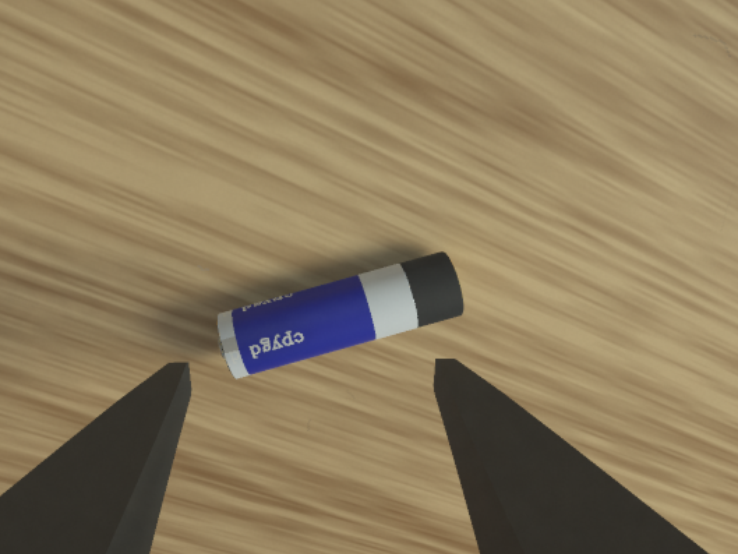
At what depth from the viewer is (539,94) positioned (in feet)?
0.411

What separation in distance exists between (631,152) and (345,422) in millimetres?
89

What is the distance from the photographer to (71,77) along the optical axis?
10.7cm

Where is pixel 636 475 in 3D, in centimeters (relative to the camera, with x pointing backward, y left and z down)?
(-17.4, -7.4, 5.5)

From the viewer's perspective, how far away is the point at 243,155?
11.8cm

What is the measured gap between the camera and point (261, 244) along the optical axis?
12.6 centimetres

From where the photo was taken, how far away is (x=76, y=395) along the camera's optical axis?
132 mm

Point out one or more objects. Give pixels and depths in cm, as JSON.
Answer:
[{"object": "battery", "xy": [339, 314], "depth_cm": 12.1}]

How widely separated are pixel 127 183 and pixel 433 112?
0.063m

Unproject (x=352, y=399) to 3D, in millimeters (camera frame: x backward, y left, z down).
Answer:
(-146, 4, 30)

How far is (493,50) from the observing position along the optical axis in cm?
12.0

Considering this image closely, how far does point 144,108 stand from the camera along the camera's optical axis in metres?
0.111

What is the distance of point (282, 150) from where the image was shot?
0.392 feet

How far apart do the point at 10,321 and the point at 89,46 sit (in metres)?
0.059
